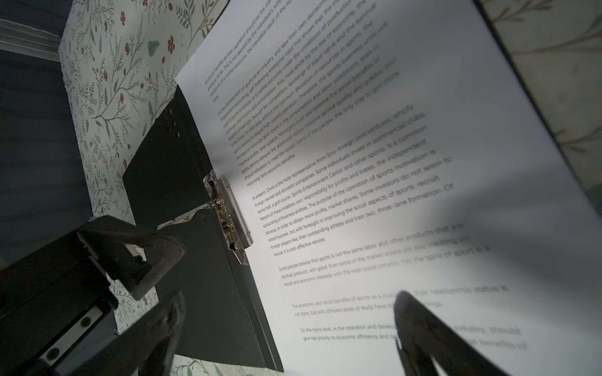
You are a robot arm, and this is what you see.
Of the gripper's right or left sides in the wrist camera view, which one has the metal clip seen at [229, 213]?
left

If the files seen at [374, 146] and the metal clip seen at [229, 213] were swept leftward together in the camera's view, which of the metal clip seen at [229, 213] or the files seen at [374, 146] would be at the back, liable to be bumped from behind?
the files

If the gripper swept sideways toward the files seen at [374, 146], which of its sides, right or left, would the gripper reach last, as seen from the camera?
right

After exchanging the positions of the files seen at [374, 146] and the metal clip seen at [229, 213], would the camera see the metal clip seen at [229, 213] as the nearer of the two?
yes

